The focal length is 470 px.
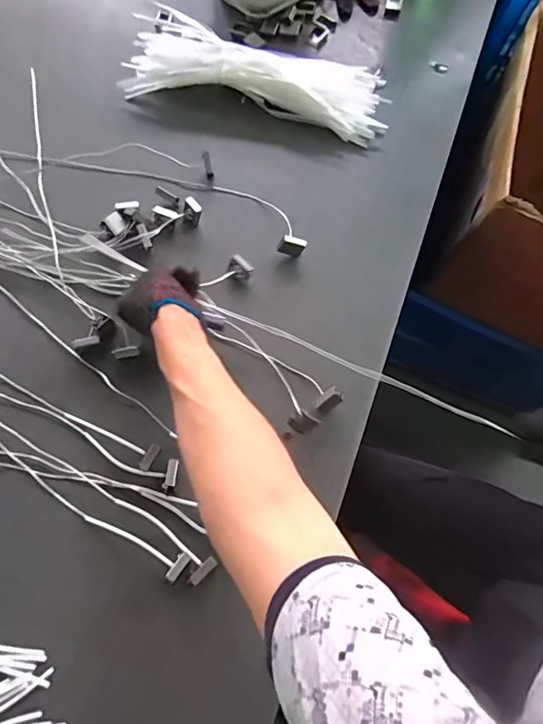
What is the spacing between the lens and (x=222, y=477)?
35.3 centimetres

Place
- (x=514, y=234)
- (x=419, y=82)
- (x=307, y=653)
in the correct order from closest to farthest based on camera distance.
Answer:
(x=307, y=653) < (x=514, y=234) < (x=419, y=82)

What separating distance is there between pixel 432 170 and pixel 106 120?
53.0 cm

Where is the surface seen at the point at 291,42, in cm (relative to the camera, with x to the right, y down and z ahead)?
(3.4, -54.9, 79.5)

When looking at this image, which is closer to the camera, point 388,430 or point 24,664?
point 24,664

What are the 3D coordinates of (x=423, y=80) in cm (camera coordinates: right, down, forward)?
(24.9, -46.5, 77.2)

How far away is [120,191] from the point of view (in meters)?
0.721

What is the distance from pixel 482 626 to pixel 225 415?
0.340 m

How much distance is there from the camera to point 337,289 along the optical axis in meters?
0.888

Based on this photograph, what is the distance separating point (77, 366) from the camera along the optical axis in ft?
2.010

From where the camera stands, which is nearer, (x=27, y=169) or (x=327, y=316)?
(x=27, y=169)

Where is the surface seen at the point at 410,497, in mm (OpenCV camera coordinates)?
(162, 159, 568)

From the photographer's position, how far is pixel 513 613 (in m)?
0.477

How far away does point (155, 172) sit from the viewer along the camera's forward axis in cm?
71.1

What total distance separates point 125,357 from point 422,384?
691mm

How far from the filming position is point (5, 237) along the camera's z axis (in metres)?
0.671

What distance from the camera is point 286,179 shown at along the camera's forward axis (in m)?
0.757

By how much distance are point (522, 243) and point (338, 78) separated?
0.375 m

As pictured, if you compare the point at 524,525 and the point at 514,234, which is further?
the point at 514,234

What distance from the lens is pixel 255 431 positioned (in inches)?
16.05

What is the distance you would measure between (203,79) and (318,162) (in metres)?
0.226

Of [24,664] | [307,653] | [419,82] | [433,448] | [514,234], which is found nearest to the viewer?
[307,653]

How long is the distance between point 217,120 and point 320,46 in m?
0.240
